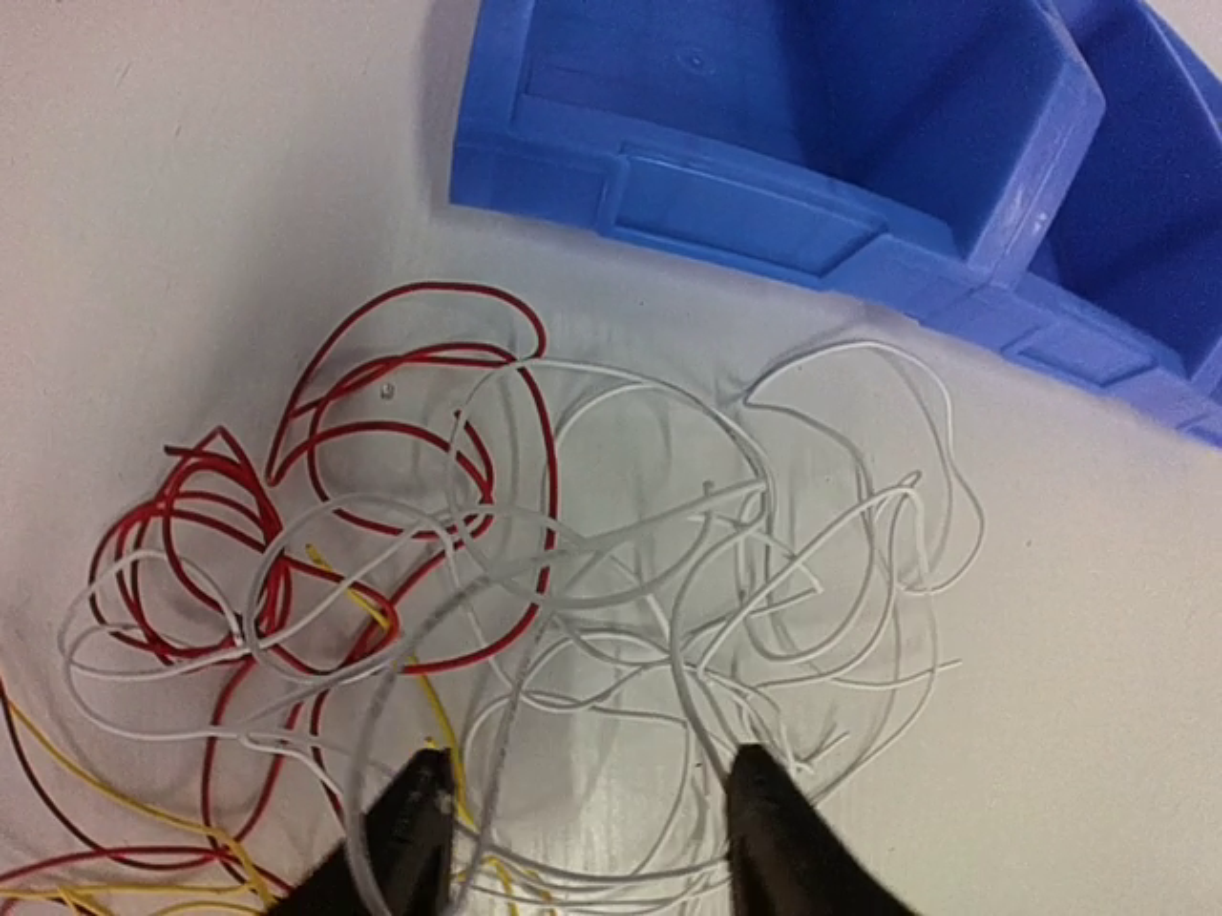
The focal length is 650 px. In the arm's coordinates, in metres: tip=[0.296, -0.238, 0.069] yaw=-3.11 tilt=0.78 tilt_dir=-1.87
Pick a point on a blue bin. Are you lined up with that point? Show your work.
Blue bin: pixel (726, 191)
Where the gripper would land if lowered straight down: (512, 727)
Error right in the picture ≈ 0.039 m
Error up in the picture ≈ 0.128 m
Picture right, in the arm's axes = (cos(yaw), sin(yaw)) = (cos(-3.11), sin(-3.11)) = (-1.000, -0.032)
Picture up, in the arm's axes = (-sin(yaw), cos(yaw)) = (0.032, -1.000)
Move = error right · picture right + error up · picture up = 0.039 · (-1.000, -0.032) + 0.128 · (0.032, -1.000) = (-0.035, -0.129) m
Goal = tip + move = (0.296, -0.238) + (-0.035, -0.129) = (0.261, -0.367) m
Distance to move = √((-0.035)² + (-0.129)²) = 0.134 m
Lined up (within 0.02 m)? 0.134 ≥ 0.02, so no
